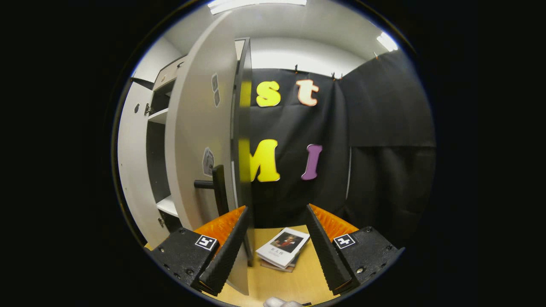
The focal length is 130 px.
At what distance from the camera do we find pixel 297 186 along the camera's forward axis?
89.0 cm

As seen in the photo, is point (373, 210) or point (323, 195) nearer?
point (373, 210)

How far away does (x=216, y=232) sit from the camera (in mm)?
88

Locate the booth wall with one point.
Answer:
(362, 140)

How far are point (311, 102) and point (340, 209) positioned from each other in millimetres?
1017

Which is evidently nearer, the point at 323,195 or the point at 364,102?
the point at 364,102

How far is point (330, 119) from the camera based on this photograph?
2.835 ft

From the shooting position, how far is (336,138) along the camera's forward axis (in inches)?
34.07

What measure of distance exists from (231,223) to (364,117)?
981 millimetres

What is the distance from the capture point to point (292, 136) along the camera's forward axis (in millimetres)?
826

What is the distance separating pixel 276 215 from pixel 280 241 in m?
0.425

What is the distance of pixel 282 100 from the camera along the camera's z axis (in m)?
0.791

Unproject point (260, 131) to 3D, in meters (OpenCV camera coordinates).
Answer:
(-0.080, -0.235, 0.807)

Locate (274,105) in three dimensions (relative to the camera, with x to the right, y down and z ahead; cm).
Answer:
(0.8, -44.3, 78.4)

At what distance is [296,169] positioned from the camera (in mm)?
870

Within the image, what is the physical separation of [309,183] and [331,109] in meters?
0.678

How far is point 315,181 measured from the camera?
902mm
